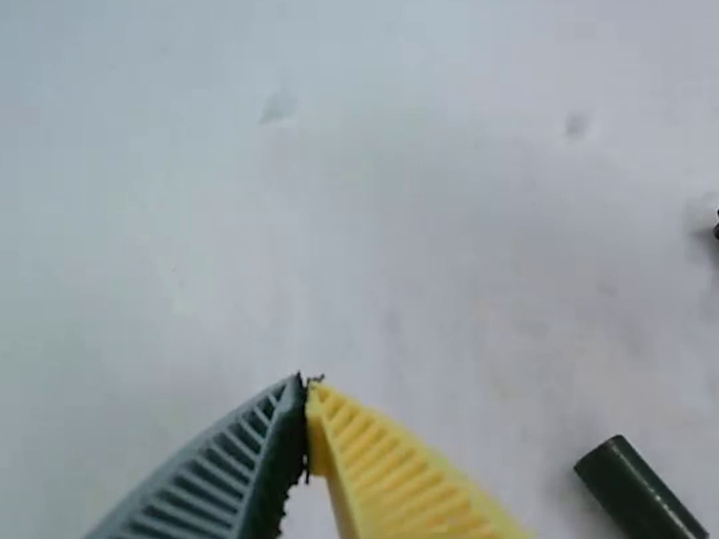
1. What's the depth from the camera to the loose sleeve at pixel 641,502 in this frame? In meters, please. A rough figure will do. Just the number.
0.17
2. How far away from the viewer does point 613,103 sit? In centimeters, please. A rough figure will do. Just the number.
28
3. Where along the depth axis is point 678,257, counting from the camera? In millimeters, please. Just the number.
228
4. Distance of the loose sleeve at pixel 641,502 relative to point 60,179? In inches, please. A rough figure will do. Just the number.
10
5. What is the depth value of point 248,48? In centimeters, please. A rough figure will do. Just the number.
32
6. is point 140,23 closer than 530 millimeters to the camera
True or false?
True
